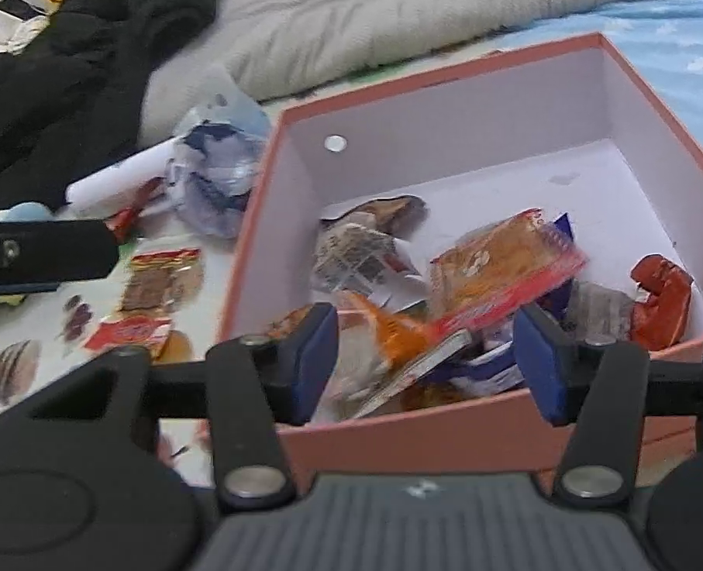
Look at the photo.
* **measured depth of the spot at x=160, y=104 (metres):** 0.77
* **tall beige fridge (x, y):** No tall beige fridge in view.
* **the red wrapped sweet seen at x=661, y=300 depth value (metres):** 0.33
